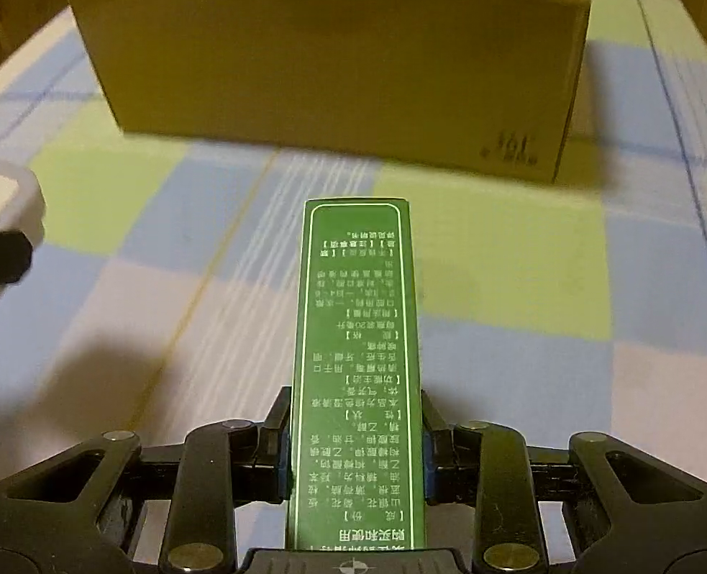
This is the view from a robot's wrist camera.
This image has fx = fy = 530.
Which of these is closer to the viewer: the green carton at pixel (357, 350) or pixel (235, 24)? Closer: the green carton at pixel (357, 350)
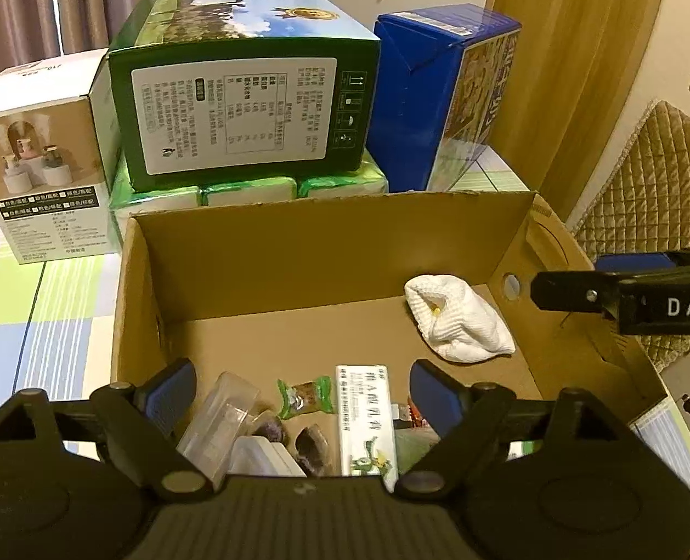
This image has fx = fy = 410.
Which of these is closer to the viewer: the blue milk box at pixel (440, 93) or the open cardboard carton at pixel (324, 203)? Closer: the open cardboard carton
